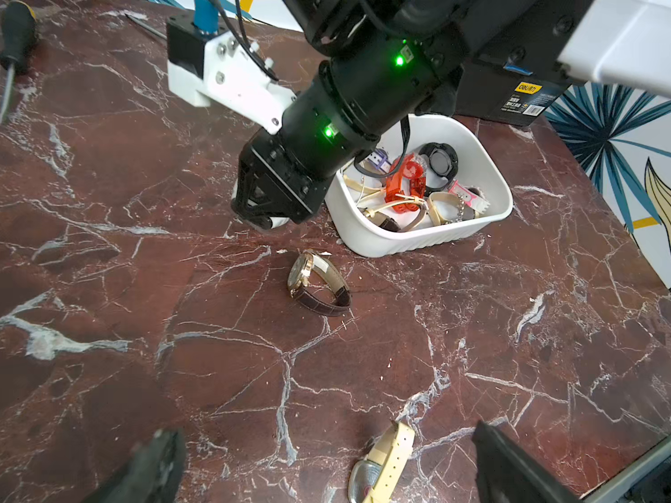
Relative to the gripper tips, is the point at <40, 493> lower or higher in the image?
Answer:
In the image, the point at <40, 493> appears lower than the gripper tips.
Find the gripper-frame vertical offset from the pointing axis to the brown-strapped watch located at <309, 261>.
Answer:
The TCP, moving up or down in the gripper's own frame to center on the brown-strapped watch located at <309, 261>, needs to go 3.6 centimetres down.
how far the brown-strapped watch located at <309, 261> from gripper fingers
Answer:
About 20.1 centimetres from the brown-strapped watch located at <309, 261>.
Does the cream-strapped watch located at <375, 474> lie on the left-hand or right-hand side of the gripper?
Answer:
Right, I think.
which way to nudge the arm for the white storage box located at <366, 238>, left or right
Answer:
Looks like right.
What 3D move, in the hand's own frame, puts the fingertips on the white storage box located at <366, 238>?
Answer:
The fingertips will meet the white storage box located at <366, 238> after a gripper-frame move of 3.8 centimetres right, 2.4 centimetres down and 21.9 centimetres forward.
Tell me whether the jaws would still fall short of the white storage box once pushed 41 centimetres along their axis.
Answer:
no
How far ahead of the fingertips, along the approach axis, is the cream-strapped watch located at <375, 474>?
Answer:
Estimated 8.8 centimetres.
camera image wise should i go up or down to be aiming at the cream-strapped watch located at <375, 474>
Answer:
Down, toward the cream-strapped watch located at <375, 474>.
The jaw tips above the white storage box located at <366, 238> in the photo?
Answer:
No.
